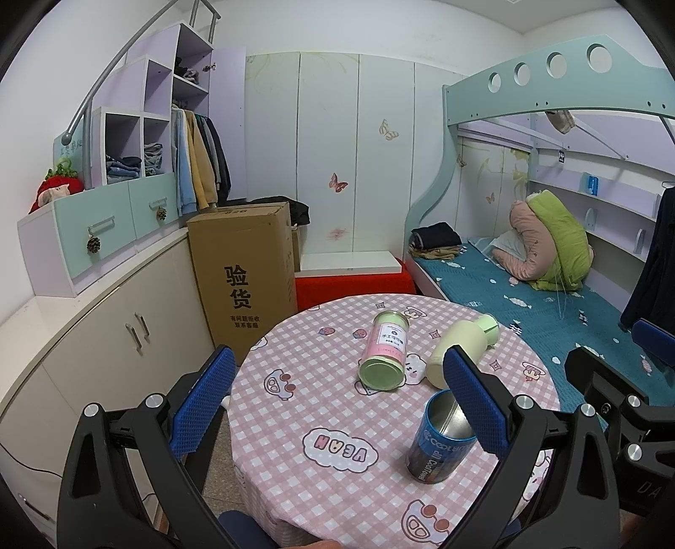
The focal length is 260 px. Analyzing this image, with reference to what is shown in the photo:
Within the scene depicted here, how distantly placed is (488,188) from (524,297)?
1050 millimetres

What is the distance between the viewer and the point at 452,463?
7.90 inches

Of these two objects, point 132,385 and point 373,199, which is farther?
point 373,199

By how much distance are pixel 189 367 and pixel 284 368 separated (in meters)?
0.897

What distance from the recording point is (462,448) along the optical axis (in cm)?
18.8

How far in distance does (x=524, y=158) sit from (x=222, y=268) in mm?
2458

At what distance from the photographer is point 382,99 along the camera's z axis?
150.6 centimetres

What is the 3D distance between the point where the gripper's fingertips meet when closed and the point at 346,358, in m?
0.349

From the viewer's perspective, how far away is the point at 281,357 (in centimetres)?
45.9

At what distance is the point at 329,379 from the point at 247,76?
193.8 cm

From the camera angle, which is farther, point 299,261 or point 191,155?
point 299,261

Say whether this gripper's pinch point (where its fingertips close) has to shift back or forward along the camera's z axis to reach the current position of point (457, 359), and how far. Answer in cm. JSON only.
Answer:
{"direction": "back", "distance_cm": 3.6}

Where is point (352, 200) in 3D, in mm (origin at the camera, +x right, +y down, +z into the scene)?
(111, -538, 1806)

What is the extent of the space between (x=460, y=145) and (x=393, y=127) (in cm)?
54.4

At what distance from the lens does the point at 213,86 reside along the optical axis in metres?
1.279

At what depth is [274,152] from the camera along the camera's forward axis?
1619mm

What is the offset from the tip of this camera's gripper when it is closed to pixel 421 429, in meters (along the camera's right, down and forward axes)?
(0.083, 0.118, 0.086)

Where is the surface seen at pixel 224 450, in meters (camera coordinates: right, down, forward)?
(-0.500, 0.770, 0.882)

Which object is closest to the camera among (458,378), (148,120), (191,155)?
(458,378)

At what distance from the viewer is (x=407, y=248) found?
1.893m

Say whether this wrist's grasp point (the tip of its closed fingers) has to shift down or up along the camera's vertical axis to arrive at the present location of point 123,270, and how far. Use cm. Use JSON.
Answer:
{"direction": "up", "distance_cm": 5.3}

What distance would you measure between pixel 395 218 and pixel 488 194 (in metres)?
0.855

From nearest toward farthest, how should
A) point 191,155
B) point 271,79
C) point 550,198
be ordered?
1. point 191,155
2. point 550,198
3. point 271,79

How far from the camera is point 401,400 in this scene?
14.27 inches

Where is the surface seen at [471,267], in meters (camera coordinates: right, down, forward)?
(0.893, -0.055, 1.568)

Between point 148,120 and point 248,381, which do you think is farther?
point 148,120

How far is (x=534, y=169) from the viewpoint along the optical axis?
1.670m
